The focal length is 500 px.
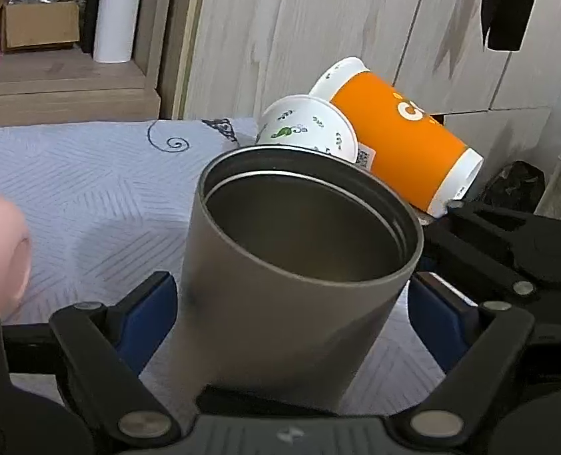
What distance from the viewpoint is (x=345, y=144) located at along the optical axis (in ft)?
1.072

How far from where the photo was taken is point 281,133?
0.996 feet

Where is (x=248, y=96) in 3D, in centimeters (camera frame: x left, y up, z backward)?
(4.5, 18.6, -68.5)

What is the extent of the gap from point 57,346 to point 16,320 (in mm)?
143

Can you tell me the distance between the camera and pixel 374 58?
29.71 inches

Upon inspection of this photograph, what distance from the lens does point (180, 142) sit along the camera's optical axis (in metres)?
0.369

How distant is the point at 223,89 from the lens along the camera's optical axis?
0.658 meters

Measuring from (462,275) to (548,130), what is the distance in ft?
4.476

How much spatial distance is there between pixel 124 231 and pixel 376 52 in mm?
604

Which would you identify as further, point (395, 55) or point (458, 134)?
point (458, 134)

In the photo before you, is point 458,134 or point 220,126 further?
point 458,134

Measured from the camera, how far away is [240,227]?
0.584 ft

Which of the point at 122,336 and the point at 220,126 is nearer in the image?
the point at 122,336

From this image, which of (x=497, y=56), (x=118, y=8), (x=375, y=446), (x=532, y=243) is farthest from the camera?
(x=497, y=56)

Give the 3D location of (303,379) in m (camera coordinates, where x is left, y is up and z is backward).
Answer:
(-0.007, -0.046, -0.145)

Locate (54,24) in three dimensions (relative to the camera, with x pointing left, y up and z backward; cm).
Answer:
(33.5, 28.8, -62.8)

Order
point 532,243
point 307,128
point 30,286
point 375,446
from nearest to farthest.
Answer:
point 375,446
point 532,243
point 30,286
point 307,128

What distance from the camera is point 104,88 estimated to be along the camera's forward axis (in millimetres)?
612

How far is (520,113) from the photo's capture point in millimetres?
1156

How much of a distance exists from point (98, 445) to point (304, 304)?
75mm

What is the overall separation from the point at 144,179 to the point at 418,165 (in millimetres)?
192

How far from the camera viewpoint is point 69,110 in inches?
23.35

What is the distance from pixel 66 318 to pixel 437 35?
0.846 metres
